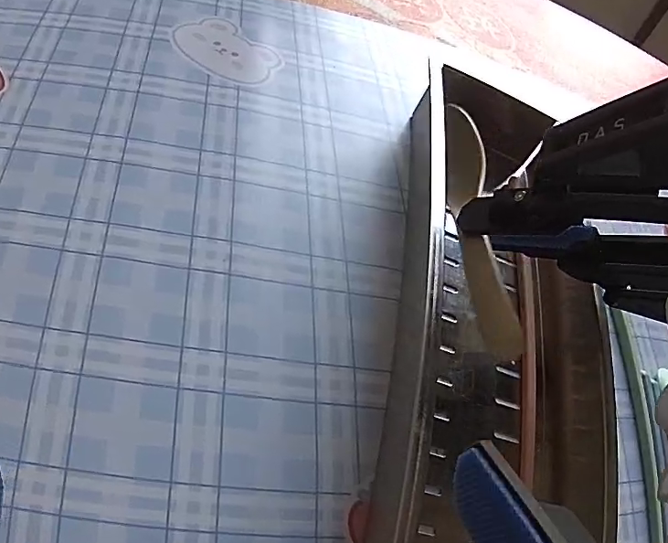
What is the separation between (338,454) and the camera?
0.650 feet

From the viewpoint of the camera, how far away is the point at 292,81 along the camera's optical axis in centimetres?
30.6

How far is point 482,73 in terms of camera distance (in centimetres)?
39.5

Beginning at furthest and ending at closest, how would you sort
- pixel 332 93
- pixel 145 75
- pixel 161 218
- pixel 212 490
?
pixel 332 93, pixel 145 75, pixel 161 218, pixel 212 490

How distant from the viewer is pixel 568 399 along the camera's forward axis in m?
0.23

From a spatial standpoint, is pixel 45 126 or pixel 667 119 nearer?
pixel 667 119

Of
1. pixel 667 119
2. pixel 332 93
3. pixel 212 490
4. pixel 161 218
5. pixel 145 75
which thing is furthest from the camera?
pixel 332 93

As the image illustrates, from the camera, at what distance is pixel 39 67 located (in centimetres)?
24.8

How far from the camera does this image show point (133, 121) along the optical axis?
0.25 meters

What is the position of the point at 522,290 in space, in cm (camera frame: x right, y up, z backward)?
(9.6, -0.9, -27.5)

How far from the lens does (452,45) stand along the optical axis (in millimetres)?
406

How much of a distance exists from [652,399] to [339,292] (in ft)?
0.62

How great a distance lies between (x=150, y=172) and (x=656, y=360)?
0.988 feet

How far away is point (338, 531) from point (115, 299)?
118 millimetres

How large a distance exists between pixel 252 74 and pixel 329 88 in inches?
1.78

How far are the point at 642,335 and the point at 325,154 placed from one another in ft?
0.71

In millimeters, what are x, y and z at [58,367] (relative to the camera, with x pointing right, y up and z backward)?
(-94, -34, -176)

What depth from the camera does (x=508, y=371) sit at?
9.74 inches

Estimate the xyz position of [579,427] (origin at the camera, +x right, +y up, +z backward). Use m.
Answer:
(0.106, -0.063, -0.216)

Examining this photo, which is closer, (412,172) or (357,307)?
(357,307)

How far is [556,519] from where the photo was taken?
8.5 centimetres

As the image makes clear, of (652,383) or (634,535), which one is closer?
(634,535)

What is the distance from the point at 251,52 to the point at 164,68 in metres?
0.06
